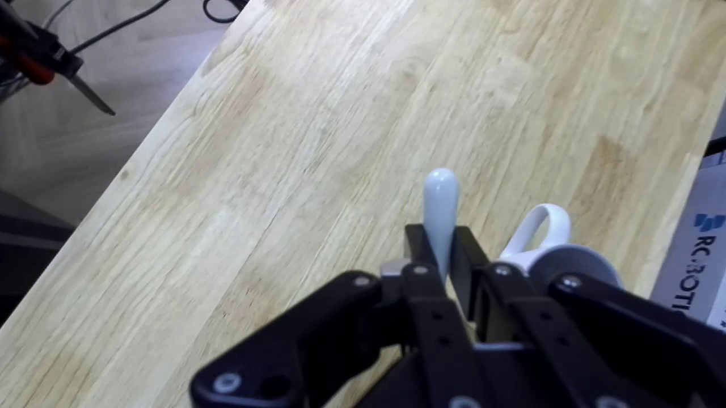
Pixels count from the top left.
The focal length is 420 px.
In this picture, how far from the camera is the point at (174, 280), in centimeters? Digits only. 36.7
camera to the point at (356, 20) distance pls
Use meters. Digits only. 0.438
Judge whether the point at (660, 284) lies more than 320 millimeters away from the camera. yes
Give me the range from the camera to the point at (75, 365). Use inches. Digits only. 13.5
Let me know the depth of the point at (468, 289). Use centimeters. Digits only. 14.1
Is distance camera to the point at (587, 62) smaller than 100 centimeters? yes
